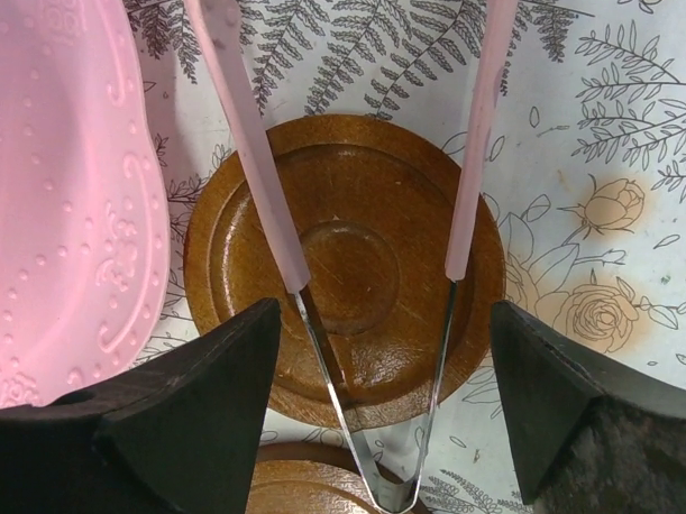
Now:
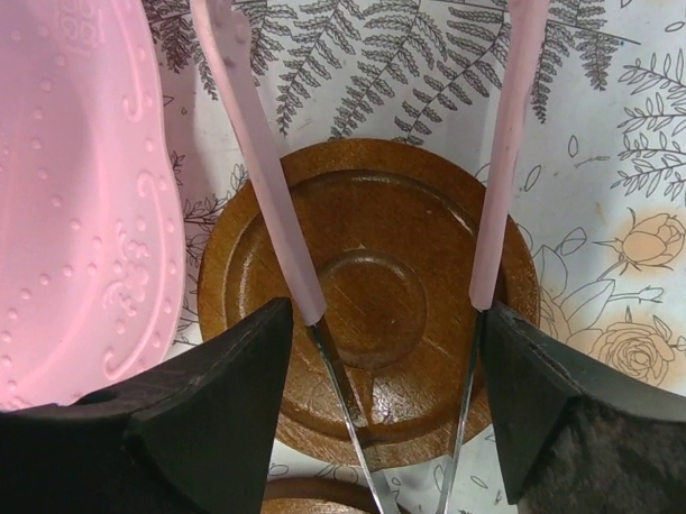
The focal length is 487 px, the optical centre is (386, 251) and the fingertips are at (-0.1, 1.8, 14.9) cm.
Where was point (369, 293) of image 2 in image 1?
[345, 263]
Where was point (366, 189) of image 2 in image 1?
[338, 162]
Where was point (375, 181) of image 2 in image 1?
[346, 155]
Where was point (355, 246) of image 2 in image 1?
[329, 217]
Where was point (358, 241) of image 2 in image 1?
[332, 213]
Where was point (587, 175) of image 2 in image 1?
[549, 144]
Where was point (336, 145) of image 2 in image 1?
[308, 121]
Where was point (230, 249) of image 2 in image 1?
[213, 223]
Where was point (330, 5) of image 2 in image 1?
out of view
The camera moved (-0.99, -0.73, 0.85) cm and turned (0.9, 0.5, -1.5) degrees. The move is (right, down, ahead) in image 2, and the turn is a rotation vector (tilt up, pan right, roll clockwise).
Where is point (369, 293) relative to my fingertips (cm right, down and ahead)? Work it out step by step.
Same point in image 1: (345, 263)
Lens distortion: small
Without the rotation = (345, 263) rotated by (-0.9, -0.5, 1.5) degrees = (340, 270)
Disparity in x = 340 - 369 = -29 px
Pixels from centre = 340 - 386 = -46 px
Depth = (focal length * move right - pixels from centre * move ahead) / disparity = (487 * (-0.99) - (-46) * 0.85) / (-29) = (-482.13 - (-39.1)) / (-29) = -443.03 / (-29) = 15.3 cm
Right of the camera = (x - centre x) * depth / focal length = (369 - 386) * 15.3 / 487 = -0.5 cm
Down from the camera = (y - centre y) * depth / focal length = (293 - 251) * 15.3 / 487 = 1.3 cm
From the fingertips = (right, down, depth) - fingertips = (-0.5, 1.3, 15.3) - (-0.1, 1.8, 14.9) = (-0.4, -0.5, 0.4) cm
Between the fingers? maybe
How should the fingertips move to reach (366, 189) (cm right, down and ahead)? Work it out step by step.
Same point in image 1: (338, 162)
Lens distortion: small
Without the rotation = (338, 162) rotated by (-0.9, -0.5, 1.5) degrees = (336, 169)
Disparity in x = 336 - 366 = -30 px
Pixels from centre = 336 - 386 = -50 px
Depth = (focal length * move right - pixels from centre * move ahead) / disparity = (487 * (-0.99) - (-50) * 0.85) / (-30) = (-482.13 - (-42.5)) / (-30) = -439.63 / (-30) = 14.7 cm
Right of the camera = (x - centre x) * depth / focal length = (366 - 386) * 14.7 / 487 = -0.6 cm
Down from the camera = (y - centre y) * depth / focal length = (189 - 251) * 14.7 / 487 = -1.9 cm
From the fingertips = (right, down, depth) - fingertips = (-0.6, -1.9, 14.7) - (-0.1, 1.8, 14.9) = (-0.5, -3.7, -0.2) cm
Between the fingers? no
